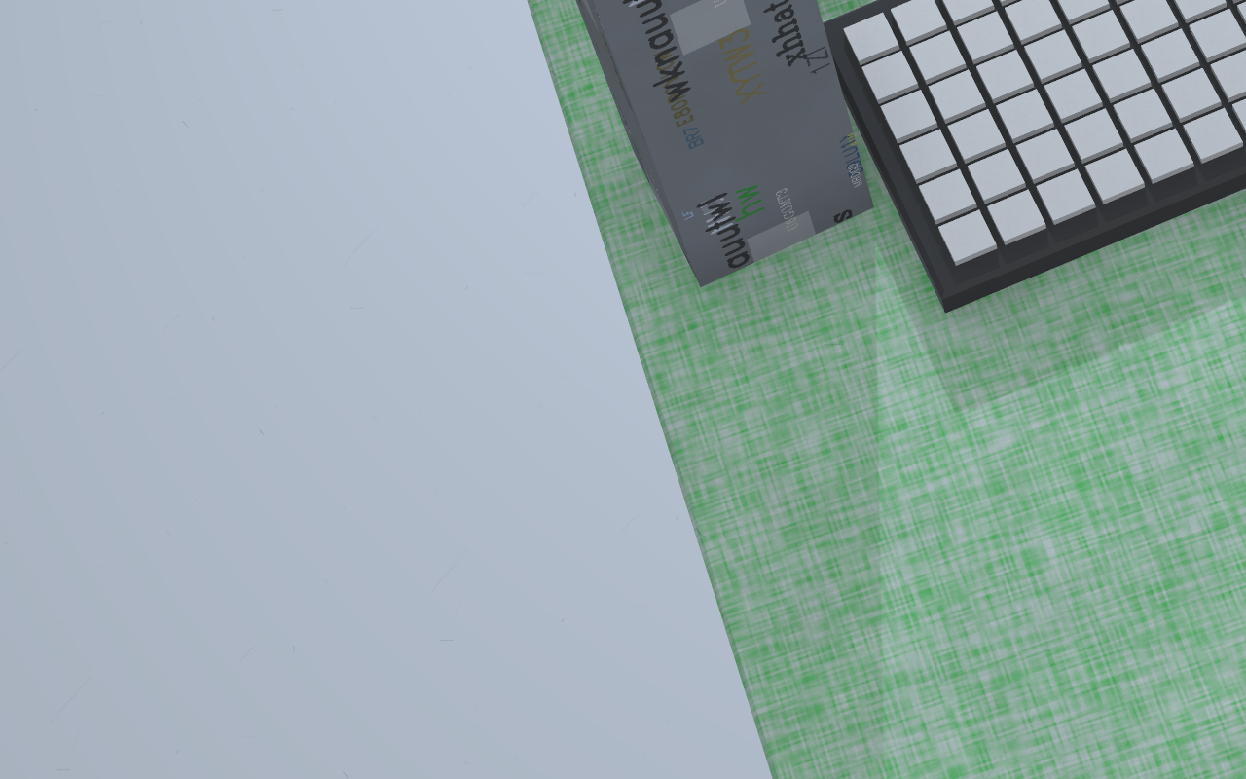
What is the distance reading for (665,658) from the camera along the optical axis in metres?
1.912

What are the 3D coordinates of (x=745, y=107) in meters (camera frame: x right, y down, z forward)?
(0.042, -0.097, 1.223)

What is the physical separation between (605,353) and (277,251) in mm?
216

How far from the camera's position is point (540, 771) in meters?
1.896

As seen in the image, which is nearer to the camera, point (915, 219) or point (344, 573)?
point (915, 219)

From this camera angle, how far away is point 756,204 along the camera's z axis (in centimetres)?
127.5

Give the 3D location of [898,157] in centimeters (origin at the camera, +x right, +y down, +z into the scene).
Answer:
(10.1, -8.5, 129.8)

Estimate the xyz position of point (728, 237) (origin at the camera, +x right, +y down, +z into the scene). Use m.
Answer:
(0.038, -0.055, 1.285)

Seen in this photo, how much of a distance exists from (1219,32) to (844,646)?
0.875 feet

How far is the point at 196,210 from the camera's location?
2110mm

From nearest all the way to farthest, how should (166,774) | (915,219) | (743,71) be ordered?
(743,71)
(915,219)
(166,774)

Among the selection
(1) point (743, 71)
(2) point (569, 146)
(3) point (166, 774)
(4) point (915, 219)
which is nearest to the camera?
(1) point (743, 71)

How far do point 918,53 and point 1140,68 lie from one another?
8.2cm

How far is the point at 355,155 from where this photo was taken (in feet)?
6.908

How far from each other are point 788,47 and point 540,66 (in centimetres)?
91.3

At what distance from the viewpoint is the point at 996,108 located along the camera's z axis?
1.300 meters

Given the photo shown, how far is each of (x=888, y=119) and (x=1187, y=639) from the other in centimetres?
22.9

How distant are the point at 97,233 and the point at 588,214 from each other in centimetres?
29.9

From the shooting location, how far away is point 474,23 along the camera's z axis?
2133 millimetres

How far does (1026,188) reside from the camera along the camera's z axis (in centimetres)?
128.1

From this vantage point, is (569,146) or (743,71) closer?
(743,71)

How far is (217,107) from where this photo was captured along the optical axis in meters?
2.142
